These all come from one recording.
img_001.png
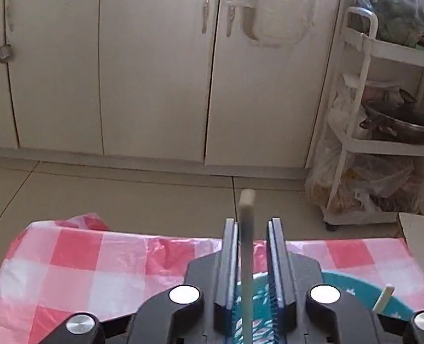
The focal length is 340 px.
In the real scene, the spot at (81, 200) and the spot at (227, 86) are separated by 62.6 centimeters, point to point.
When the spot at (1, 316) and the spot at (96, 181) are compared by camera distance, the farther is the spot at (96, 181).
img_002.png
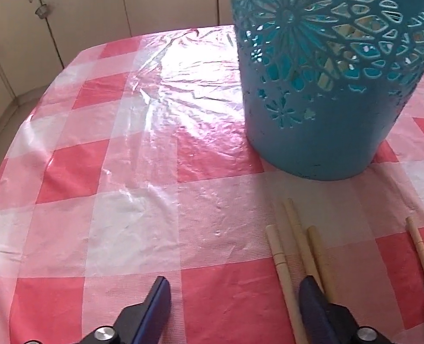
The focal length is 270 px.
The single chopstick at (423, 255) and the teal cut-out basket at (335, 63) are 11.9 centimeters apart.
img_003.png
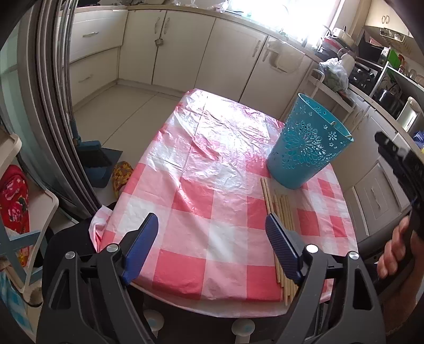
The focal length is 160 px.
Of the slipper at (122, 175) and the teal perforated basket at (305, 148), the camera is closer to the teal perforated basket.
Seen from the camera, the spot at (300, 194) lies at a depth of 30.4 centimeters.
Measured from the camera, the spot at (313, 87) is 81.0 centimeters away.
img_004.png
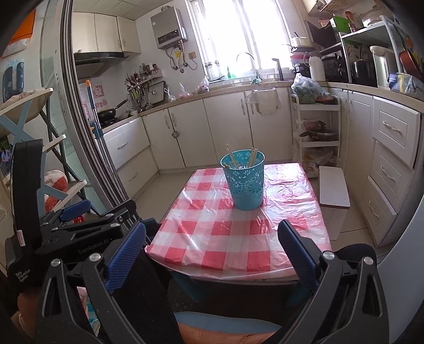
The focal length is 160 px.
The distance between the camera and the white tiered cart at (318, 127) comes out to 106.0 centimeters.
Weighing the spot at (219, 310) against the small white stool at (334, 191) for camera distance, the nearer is the spot at (219, 310).
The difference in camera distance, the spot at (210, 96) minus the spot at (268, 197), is 76.4 centimeters.
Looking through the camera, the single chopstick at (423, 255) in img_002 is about 11.3 centimeters away.
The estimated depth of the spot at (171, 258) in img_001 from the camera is 37.8 centimeters.
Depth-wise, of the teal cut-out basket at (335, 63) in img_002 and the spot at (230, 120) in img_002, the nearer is the teal cut-out basket at (335, 63) in img_002.
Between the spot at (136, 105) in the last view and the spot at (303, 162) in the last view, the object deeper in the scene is the spot at (136, 105) in the last view.
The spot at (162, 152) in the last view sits 173.9 centimeters from the camera.
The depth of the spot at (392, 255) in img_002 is 12.0 centimeters.
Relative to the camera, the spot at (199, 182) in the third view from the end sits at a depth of 16.5 centimeters.
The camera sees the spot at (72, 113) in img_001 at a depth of 111.4 centimeters.
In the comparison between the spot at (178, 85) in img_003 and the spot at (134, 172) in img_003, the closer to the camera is the spot at (134, 172) in img_003.
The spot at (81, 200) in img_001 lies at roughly 110.2 centimeters from the camera.
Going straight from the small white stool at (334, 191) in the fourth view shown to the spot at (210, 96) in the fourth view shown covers 119.5 centimeters.
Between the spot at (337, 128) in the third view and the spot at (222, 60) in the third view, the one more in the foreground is the spot at (337, 128) in the third view.
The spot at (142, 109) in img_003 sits 104.8 centimeters from the camera.
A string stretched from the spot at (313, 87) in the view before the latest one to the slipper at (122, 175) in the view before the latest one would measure 119.3 centimeters.
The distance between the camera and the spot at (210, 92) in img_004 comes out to 128.2 centimeters.
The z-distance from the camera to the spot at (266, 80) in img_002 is 12.8 centimeters.
